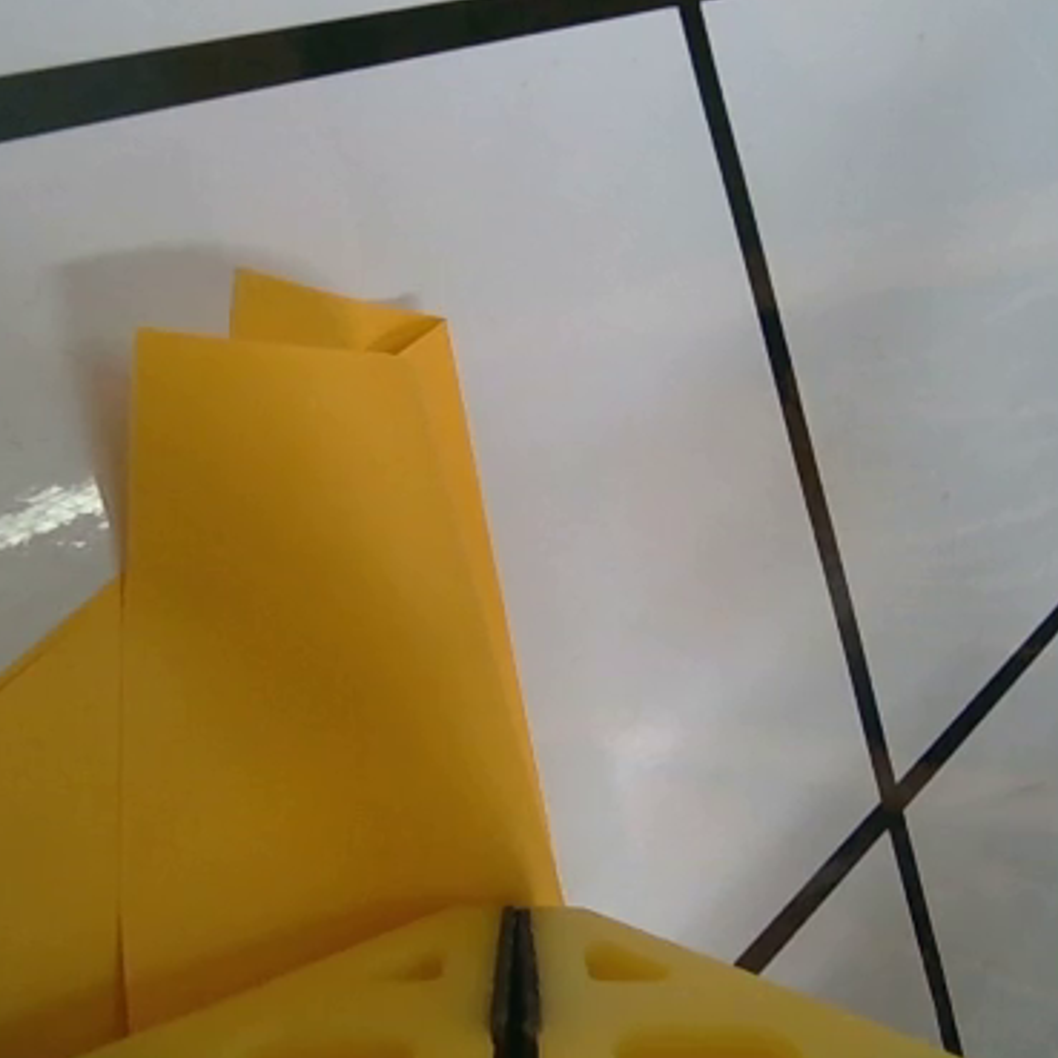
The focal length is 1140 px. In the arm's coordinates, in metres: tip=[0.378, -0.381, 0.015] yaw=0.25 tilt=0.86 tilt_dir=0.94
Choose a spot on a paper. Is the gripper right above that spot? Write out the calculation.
Paper: at (302, 680)
Spot straight below the gripper: (468, 941)
Gap right in the image ~ -0.020 m
Gap up in the image ~ 0.024 m
Image right, in the arm's axes = (cos(yaw), sin(yaw)) = (cos(0.25), sin(0.25)) = (0.969, 0.247)
Image up, in the arm's axes = (-sin(yaw), cos(yaw)) = (-0.247, 0.969)
Move = gap right * image right + gap up * image up = -0.020 * (0.969, 0.247) + 0.024 * (-0.247, 0.969) = (-0.025, 0.018) m
New position = tip + move = (0.378, -0.381) + (-0.025, 0.018) = (0.353, -0.363) m
Distance to move = sqrt((-0.025)**2 + 0.018**2) = 0.031 m
Lined up (within 0.02 m)? 0.031 >= 0.02, so no
